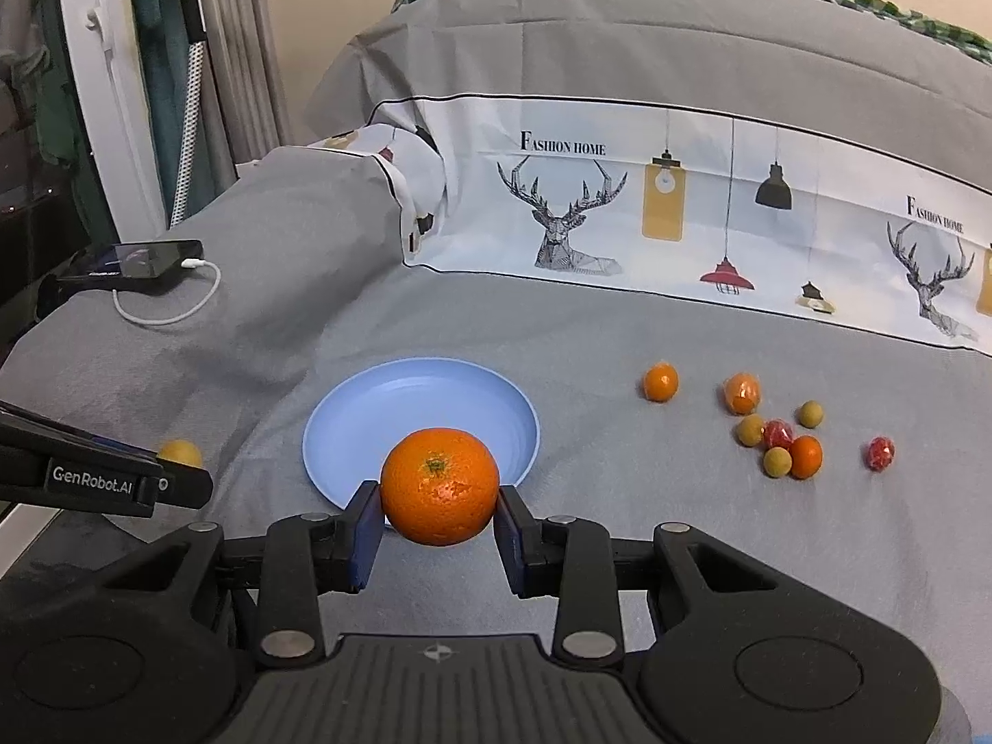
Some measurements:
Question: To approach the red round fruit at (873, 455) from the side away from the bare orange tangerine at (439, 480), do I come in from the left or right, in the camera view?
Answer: right

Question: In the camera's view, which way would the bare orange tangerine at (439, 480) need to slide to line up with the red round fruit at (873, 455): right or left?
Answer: right

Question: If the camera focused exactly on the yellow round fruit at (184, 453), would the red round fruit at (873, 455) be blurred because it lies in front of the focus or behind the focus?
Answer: behind the focus

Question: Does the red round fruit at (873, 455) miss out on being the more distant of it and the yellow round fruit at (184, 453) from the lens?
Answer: no

